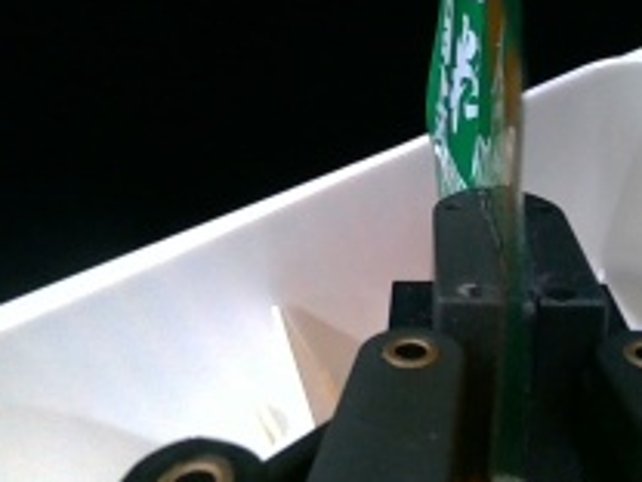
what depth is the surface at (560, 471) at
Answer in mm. 78 millimetres.
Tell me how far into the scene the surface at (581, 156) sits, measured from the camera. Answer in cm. 22.2 centimetres.
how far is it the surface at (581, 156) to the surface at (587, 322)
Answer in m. 0.166 metres.
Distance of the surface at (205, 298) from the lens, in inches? 8.3 inches.
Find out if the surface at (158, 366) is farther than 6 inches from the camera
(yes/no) Yes.
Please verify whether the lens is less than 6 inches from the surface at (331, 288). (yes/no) No.
